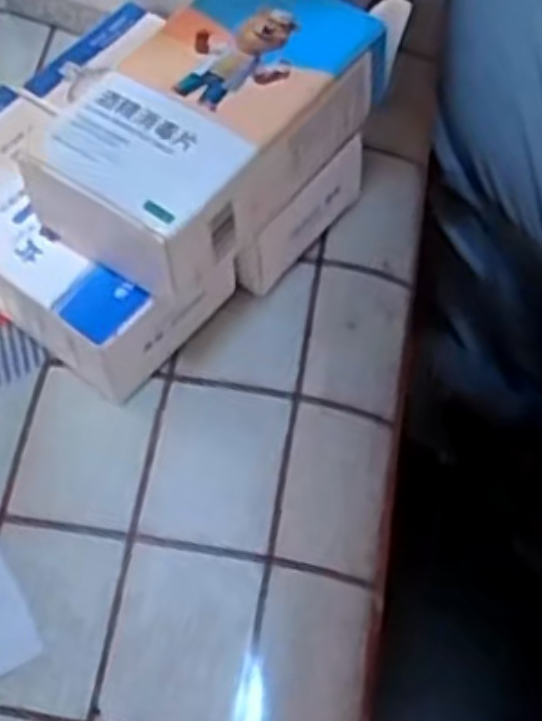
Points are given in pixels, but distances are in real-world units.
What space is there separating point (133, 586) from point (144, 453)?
3.9 centimetres

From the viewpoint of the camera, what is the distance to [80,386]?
33.5 centimetres

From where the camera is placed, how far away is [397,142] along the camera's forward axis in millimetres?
384

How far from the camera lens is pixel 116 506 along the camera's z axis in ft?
1.038

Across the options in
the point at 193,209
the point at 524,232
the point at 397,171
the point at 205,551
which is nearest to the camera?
the point at 193,209

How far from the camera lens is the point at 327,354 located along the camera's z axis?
1.108 feet

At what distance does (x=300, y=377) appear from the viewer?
333mm

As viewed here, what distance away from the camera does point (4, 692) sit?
0.296m

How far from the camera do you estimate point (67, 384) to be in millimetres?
336

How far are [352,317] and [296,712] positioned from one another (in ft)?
0.399

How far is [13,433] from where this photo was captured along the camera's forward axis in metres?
0.330

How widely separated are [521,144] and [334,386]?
26.7 centimetres

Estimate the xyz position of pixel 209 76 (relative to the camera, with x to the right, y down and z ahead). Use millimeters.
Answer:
(-18, -82, 305)

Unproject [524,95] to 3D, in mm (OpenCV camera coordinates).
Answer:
(128, -135, 538)

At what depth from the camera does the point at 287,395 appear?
330mm

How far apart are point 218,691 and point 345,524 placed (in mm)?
59

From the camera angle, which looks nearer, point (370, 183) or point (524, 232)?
point (370, 183)

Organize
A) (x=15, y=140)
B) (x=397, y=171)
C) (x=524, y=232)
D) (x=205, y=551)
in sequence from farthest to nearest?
(x=524, y=232), (x=397, y=171), (x=15, y=140), (x=205, y=551)

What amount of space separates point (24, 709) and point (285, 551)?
0.081m

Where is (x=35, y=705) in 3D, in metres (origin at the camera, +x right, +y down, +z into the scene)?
(-0.063, 0.091, 0.294)

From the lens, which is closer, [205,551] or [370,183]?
[205,551]

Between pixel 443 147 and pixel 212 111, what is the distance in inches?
12.02

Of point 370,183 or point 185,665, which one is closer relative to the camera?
point 185,665
